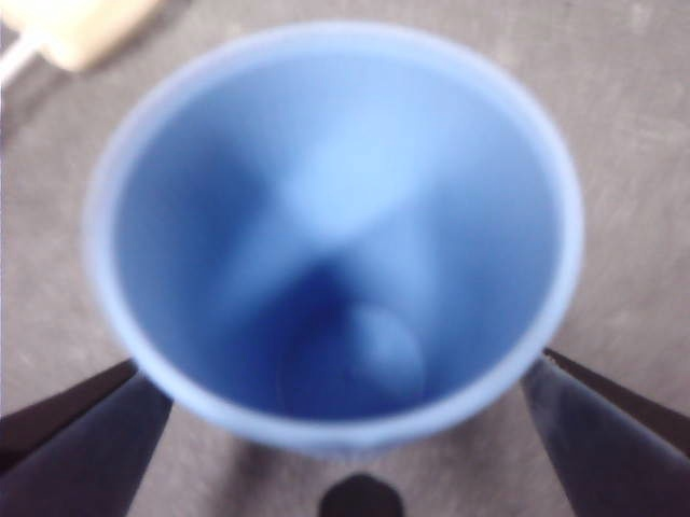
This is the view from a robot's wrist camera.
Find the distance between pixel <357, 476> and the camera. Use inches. 6.4 in
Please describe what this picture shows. The picture shows a slightly blurry view into an empty blue cup above a grey surface, with dark gripper fingers at the lower left and right and part of a pale yellowish object in the upper left corner.
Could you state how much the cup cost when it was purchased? The purchase price of the cup cannot be determined from the photo.
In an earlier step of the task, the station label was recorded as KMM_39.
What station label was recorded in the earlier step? The recorded station label was KMM_39.
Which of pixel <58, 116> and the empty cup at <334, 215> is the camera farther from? pixel <58, 116>
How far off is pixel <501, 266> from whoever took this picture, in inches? 4.0 in
